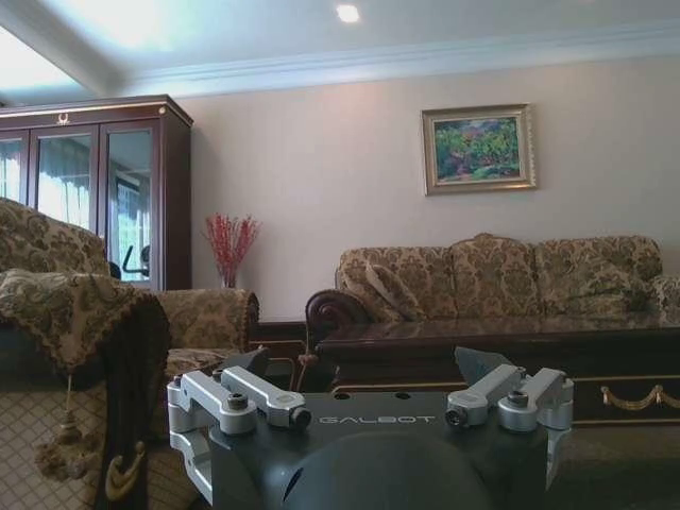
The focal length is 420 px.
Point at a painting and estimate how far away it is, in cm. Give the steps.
Location: (478, 147)
Edges: (424, 153), (534, 145)
Size in pixels = sqrt((534 - 424)^2 + (153 - 145)^2) = 110 px
Real size ≈ 75.2 cm
Distance = focal length * real size / size in pixels = 420 * 75.2 / 110 = 287.1 cm
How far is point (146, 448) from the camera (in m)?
0.882
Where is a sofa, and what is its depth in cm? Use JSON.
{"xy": [499, 278], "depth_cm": 254.4}
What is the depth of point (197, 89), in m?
3.172
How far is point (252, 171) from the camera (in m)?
3.069
